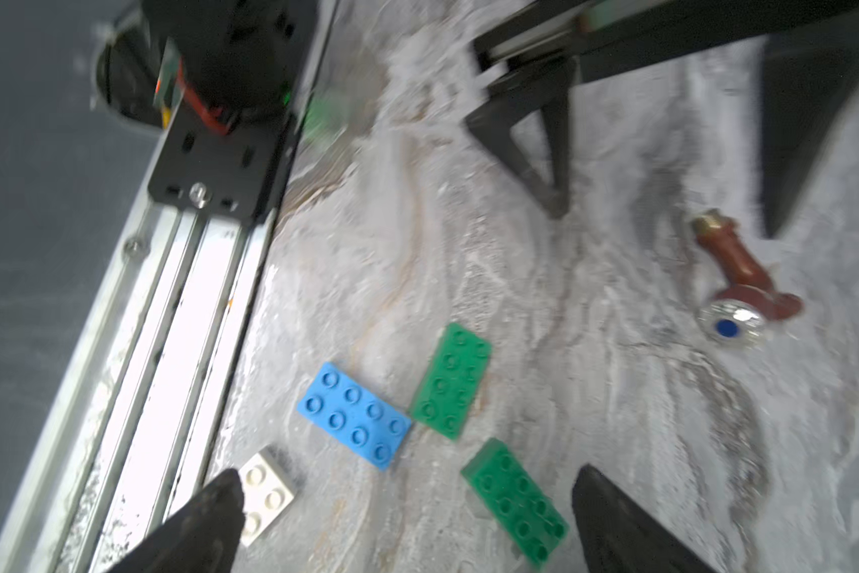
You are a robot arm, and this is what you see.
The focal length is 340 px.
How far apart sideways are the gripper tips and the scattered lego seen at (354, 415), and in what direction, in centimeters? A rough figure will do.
left by 4
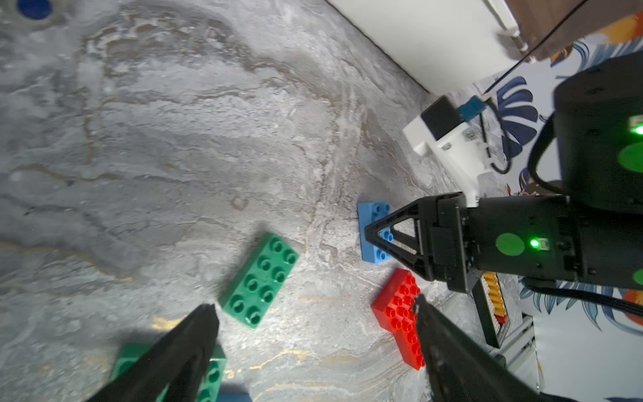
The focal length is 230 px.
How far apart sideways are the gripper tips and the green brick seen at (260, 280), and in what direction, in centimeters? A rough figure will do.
left by 4
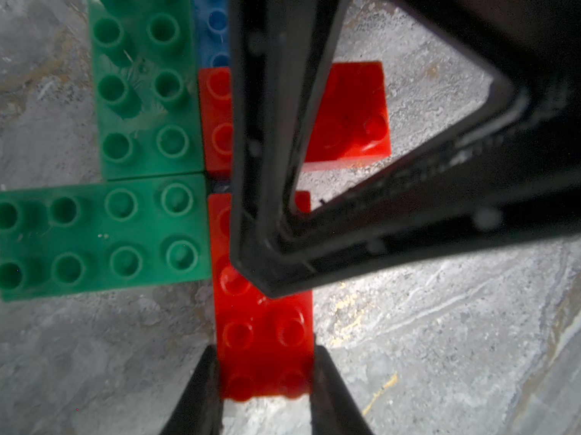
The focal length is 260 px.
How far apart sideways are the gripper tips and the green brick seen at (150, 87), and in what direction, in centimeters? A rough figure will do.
left by 4
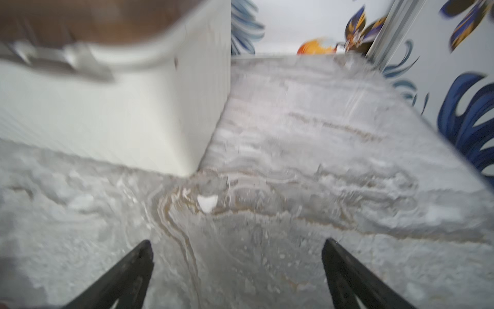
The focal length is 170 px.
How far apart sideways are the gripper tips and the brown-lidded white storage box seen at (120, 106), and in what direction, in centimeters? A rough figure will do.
left by 8
